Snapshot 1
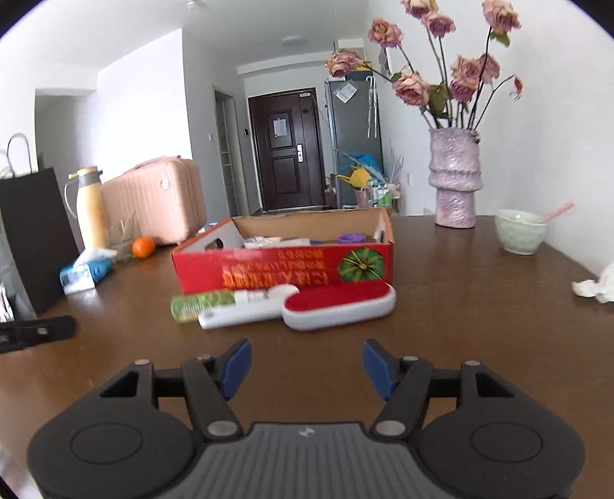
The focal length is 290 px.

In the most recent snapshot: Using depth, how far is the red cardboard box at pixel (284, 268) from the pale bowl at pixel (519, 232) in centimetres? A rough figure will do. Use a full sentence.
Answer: The direct distance between the red cardboard box at pixel (284, 268) and the pale bowl at pixel (519, 232) works out to 42cm.
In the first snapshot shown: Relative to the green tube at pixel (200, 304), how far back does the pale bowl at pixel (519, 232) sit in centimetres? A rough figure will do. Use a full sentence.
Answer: Depth-wise, the pale bowl at pixel (519, 232) exceeds the green tube at pixel (200, 304) by 6cm.
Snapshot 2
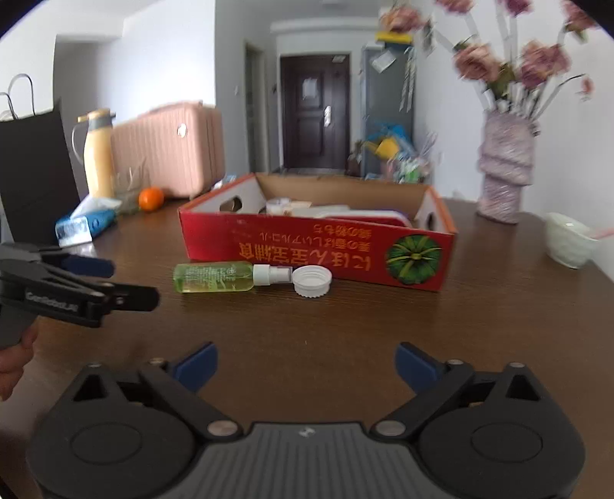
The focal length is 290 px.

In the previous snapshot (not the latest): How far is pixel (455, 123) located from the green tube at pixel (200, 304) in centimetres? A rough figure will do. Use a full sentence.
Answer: distance from pixel (455, 123) to the green tube at pixel (200, 304) is roughly 64cm
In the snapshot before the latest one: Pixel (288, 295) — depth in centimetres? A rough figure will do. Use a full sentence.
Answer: The depth of pixel (288, 295) is 36cm.
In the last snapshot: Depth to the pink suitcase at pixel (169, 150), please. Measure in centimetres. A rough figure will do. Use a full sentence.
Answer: Seen from the camera, the pink suitcase at pixel (169, 150) lies at a depth of 57cm.
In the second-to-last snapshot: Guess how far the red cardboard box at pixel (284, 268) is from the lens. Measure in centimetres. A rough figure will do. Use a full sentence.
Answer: Looking through the camera, the red cardboard box at pixel (284, 268) is about 37cm away.
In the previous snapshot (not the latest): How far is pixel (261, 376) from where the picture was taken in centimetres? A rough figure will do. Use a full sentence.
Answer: Measured from the camera, pixel (261, 376) is 25cm away.
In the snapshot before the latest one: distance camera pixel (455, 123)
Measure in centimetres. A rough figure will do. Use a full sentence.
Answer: Judging by eye, pixel (455, 123) is 52cm from the camera.
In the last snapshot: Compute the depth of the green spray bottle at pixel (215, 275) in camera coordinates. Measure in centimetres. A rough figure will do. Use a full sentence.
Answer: Along the camera's viewing axis, the green spray bottle at pixel (215, 275) is 28cm out.
